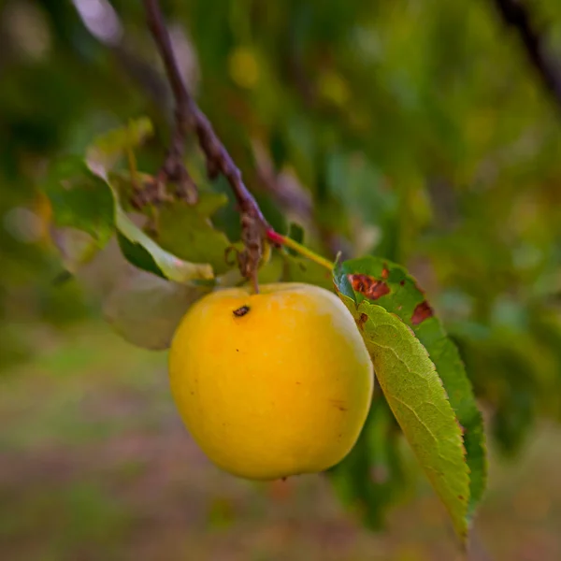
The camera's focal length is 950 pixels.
From the camera, how far is the green leaf at (436, 344)? Estimated at 30.9cm.
Now find how far the green leaf at (436, 344) is from the yellow apple at (272, 379). Best guess: 5.4cm.
In the real world, how wide is the yellow apple at (272, 379)? Best guess: 6.8cm.
Find the depth of the yellow apple at (272, 379). Estimated at 30.9cm.
